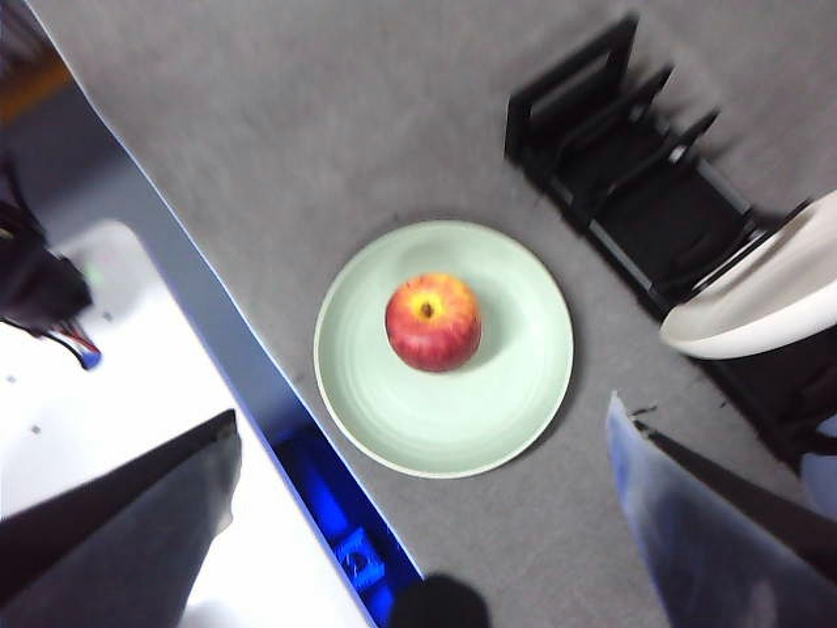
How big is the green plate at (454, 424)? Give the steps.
Actual size ≈ 19.9 cm
Edges: (314, 349), (572, 349)
Size in the image = 572 − 314 = 258 px
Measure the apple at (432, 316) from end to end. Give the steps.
Actual size ≈ 7.0 cm
Edges: (432, 274), (432, 370)
Size in the image = 370 − 274 = 96 px
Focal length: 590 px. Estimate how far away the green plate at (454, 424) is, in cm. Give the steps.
Distance = focal length × actual size / size in the image = 590 × 19.9 / 258 = 45.5 cm
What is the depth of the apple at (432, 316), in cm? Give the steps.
Distance = focal length × actual size / size in the image = 590 × 7.0 / 96 = 43.0 cm
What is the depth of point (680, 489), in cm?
10.3
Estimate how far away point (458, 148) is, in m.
0.530
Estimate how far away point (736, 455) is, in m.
0.443
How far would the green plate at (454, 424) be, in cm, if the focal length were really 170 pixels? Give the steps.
Distance = focal length × actual size / size in the image = 170 × 19.9 / 258 = 13.1 cm
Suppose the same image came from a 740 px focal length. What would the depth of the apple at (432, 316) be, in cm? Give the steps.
Distance = focal length × actual size / size in the image = 740 × 7.0 / 96 = 54.0 cm
